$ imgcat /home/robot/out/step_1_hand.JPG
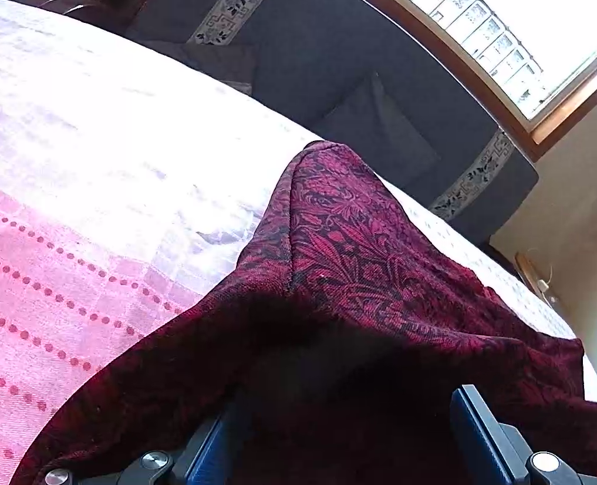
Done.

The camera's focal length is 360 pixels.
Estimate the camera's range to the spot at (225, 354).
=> 9.4 cm
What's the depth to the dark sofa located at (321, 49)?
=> 101.6 cm
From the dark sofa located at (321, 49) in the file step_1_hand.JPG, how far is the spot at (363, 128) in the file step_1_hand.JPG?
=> 29.4 cm
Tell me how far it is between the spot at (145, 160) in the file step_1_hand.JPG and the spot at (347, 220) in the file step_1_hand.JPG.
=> 12.7 cm
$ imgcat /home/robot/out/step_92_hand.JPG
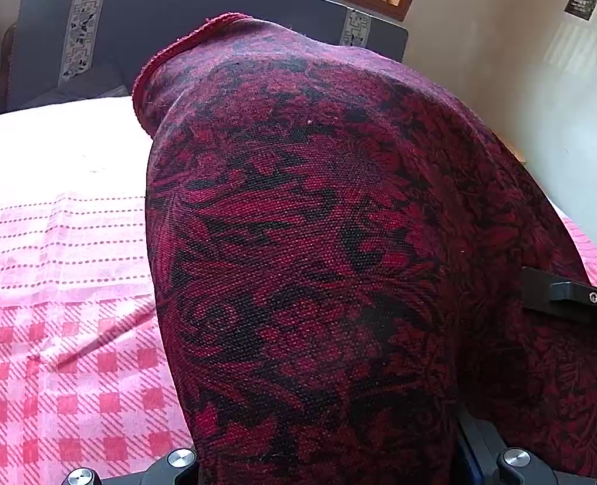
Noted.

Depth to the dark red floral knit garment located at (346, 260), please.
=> 7.5 cm
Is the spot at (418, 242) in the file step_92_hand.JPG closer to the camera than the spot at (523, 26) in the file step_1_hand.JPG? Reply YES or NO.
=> YES
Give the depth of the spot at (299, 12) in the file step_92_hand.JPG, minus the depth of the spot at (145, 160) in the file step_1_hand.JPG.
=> 97.7 cm
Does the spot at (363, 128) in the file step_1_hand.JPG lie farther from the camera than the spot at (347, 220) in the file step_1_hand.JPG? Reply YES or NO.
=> YES
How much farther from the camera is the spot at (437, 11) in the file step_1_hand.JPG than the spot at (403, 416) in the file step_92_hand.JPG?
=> 116.6 cm
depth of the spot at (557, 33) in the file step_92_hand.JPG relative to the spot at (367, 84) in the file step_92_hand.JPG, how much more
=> 121.1 cm
